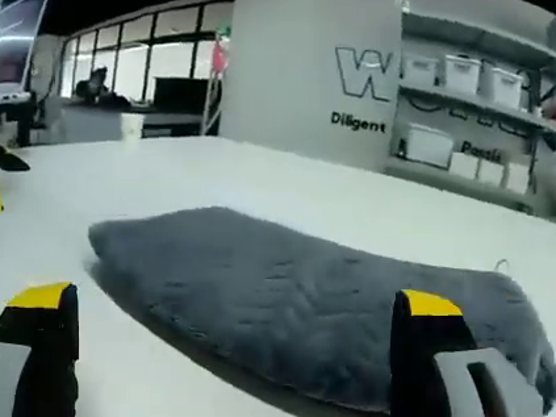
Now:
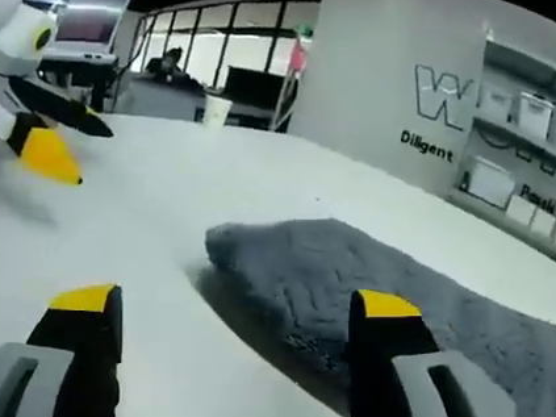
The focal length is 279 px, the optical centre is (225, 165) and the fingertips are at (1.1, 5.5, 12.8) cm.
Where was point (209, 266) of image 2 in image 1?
[95, 257]
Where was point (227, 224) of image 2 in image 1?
[107, 221]
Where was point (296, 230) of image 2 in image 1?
[171, 220]
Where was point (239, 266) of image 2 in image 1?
[110, 252]
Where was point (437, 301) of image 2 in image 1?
[305, 266]
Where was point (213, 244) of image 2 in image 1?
[93, 238]
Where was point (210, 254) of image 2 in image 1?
[94, 247]
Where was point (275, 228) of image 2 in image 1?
[151, 220]
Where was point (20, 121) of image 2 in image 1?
out of view
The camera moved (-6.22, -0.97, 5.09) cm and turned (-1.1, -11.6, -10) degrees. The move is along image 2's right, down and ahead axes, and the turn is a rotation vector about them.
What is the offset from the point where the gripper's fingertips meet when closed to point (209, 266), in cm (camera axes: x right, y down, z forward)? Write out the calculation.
In image 1: (95, 257)
Lens distortion: too large to triangulate
Depth by eye ≈ 19.0 cm
Right of the camera ≈ -1.1 cm
Down from the camera ≈ 7.2 cm
From the fingertips = (right, down, depth) − fingertips = (-1.1, 7.2, 19.0) − (1.1, 5.5, 12.8) = (-2.2, 1.7, 6.2) cm
Between the fingers? no
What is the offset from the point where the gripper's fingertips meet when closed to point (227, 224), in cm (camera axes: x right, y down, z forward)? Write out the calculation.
In image 1: (107, 221)
Lens distortion: too large to triangulate
Depth by eye ≈ 18.0 cm
Right of the camera = (x − centre x) × depth ÷ focal length = (227 − 225) × 18.0 ÷ 279 = 0.1 cm
Down from the camera = (y − centre y) × depth ÷ focal length = (224 − 165) × 18.0 ÷ 279 = 3.8 cm
From the fingertips = (right, down, depth) − fingertips = (0.1, 3.8, 18.0) − (1.1, 5.5, 12.8) = (-1.0, -1.7, 5.2) cm
Between the fingers? no
